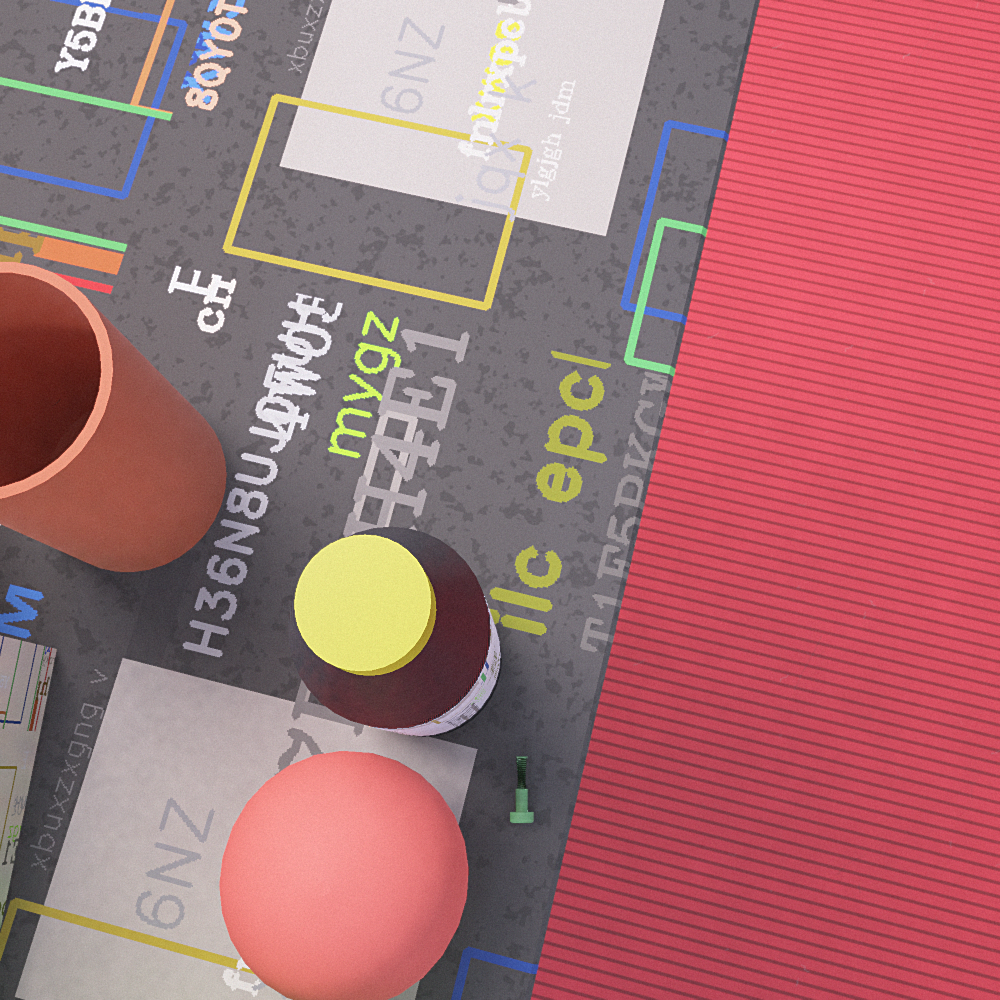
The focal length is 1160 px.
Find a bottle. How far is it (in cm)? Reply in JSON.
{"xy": [395, 633], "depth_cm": 25.2}
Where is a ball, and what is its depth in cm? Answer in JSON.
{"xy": [343, 878], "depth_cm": 30.7}
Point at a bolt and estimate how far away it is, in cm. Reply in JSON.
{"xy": [521, 796], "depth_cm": 37.4}
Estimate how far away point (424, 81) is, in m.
0.439
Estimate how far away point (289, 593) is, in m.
0.397
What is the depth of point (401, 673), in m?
0.270
